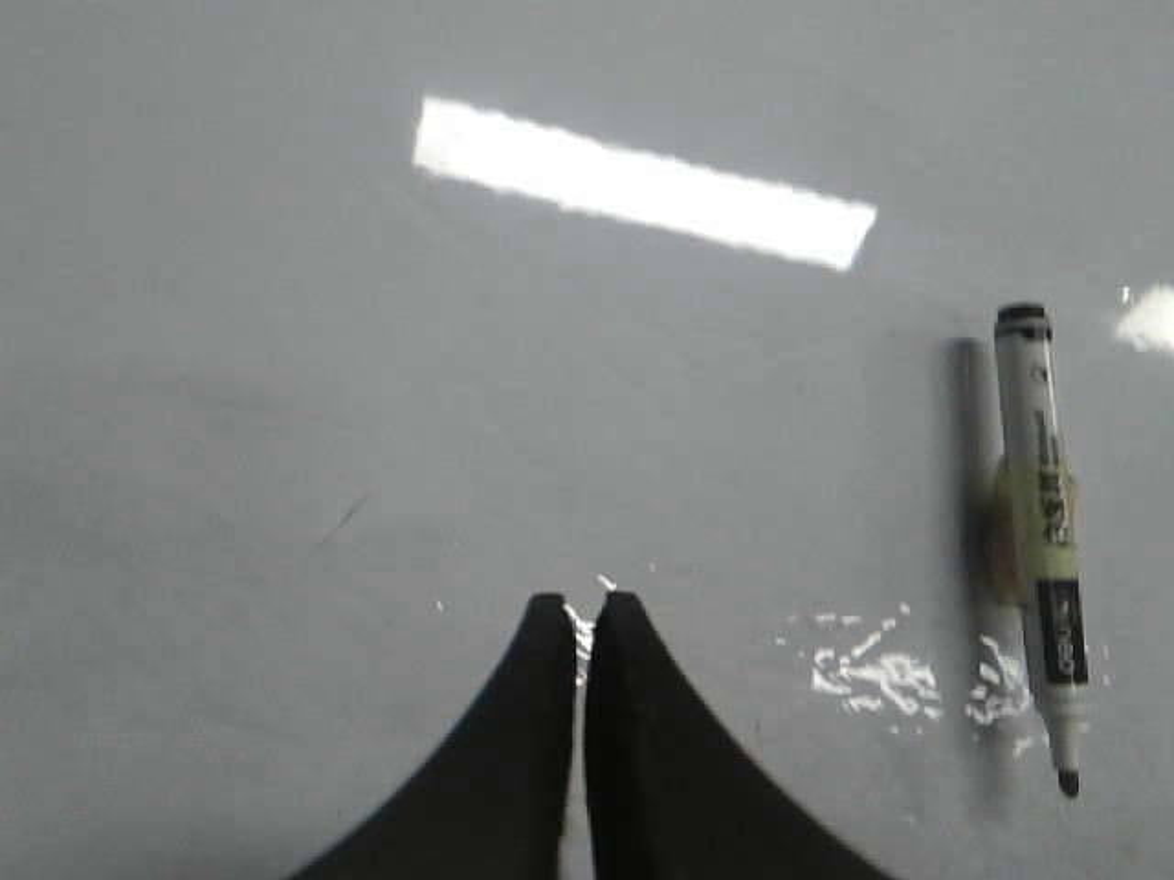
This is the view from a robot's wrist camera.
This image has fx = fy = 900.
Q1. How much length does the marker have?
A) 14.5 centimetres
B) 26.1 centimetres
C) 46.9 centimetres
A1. A

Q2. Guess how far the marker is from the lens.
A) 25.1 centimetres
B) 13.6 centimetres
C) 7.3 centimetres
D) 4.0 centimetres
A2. A

